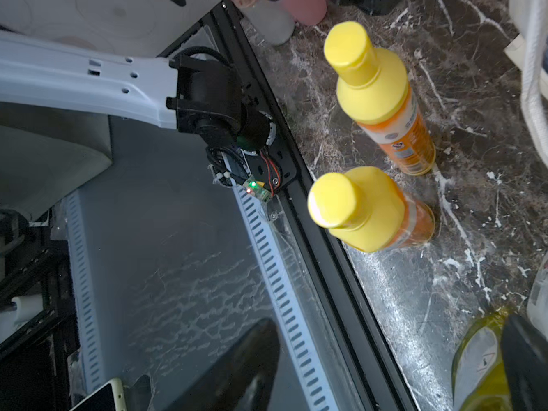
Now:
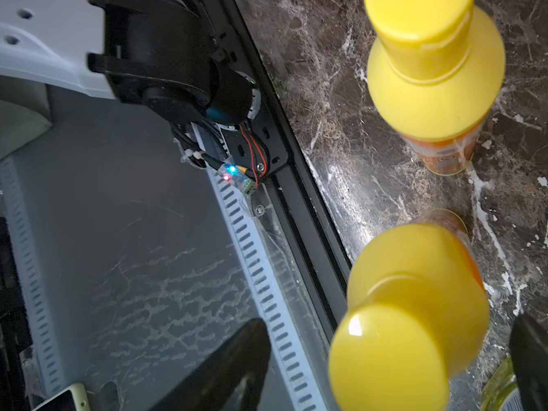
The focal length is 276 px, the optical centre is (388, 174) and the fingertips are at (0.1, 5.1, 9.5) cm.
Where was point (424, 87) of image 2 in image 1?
[360, 90]
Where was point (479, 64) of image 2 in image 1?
[388, 74]
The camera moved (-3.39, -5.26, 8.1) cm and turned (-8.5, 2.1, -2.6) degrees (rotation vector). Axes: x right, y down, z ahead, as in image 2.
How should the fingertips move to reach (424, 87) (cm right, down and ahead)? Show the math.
Same point in image 1: (360, 90)
Lens distortion: small
With the camera's turn undone = (360, 90) rotated by (8.5, -2.1, 2.6) degrees = (353, 41)
Disparity in x = 353 - 424 = -71 px
Pixels from centre = 353 - 388 = -35 px
Depth = (focal length × move right - pixels from centre × move ahead) / disparity = (276 × (-3.39) - (-35) × 8.1) / (-71) = (-935.64 - (-283.5)) / (-71) = -652.14 / (-71) = 9.2 cm
Right of the camera ≈ 1.2 cm
Down from the camera ≈ -2.7 cm
Offset = (right, down, depth) - fingertips = (1.2, -2.7, 9.2) - (0.1, 5.1, 9.5) = (1.1, -7.8, -0.3) cm
Is that point where the fingertips would close? no
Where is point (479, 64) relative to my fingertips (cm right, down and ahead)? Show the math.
Same point in image 1: (388, 74)
Lens distortion: small
With the camera's turn undone = (388, 74) rotated by (8.5, -2.1, 2.6) degrees = (383, 25)
Disparity in x = 383 - 479 = -96 px
Pixels from centre = 383 - 388 = -5 px
Depth = (focal length × move right - pixels from centre × move ahead) / disparity = (276 × (-3.39) - (-5) × 8.1) / (-96) = (-935.64 - (-40.5)) / (-96) = -895.14 / (-96) = 9.3 cm
Right of the camera ≈ 3.1 cm
Down from the camera ≈ -3.5 cm
Offset = (right, down, depth) - fingertips = (3.1, -3.5, 9.3) - (0.1, 5.1, 9.5) = (3.0, -8.6, -0.2) cm
Is that point where the fingertips would close? no
